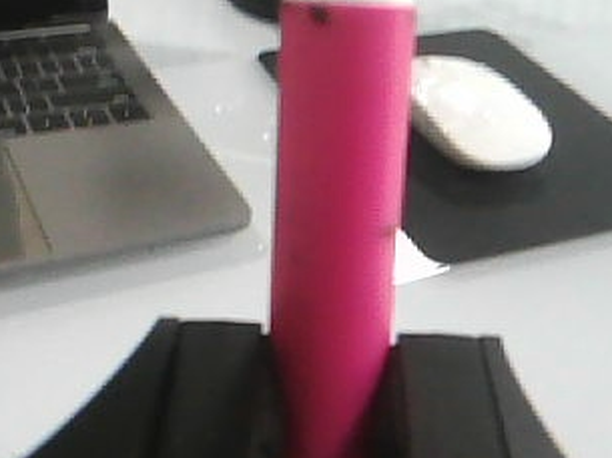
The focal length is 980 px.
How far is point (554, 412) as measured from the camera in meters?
0.35

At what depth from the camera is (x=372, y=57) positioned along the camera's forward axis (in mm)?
94

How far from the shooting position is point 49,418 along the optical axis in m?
0.32

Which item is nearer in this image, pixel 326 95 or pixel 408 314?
pixel 326 95

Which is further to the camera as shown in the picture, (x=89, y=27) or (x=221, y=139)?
(x=89, y=27)

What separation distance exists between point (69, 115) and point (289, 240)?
1.242 ft

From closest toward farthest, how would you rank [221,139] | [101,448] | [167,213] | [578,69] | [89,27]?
[101,448]
[167,213]
[221,139]
[89,27]
[578,69]

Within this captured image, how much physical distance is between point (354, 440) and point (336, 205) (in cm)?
2.7

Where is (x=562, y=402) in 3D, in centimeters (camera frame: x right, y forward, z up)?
(9.1, 35.2, -6.2)

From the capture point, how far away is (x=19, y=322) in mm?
360

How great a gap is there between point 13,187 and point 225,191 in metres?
0.09

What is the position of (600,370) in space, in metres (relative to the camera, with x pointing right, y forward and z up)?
(0.110, 0.368, -0.053)

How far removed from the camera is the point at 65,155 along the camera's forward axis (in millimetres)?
432

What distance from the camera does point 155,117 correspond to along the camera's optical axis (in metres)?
0.47

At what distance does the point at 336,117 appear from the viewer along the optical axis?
96 mm

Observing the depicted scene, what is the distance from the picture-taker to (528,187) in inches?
18.21

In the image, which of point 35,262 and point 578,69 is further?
point 578,69

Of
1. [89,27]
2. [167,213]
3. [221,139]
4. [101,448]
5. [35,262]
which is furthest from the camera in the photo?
[89,27]

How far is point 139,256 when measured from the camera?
1.297 ft

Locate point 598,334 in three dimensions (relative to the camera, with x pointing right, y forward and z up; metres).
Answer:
(0.114, 0.385, -0.041)

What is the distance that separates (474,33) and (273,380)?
1.727 ft

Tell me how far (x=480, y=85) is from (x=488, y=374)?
15.94 inches
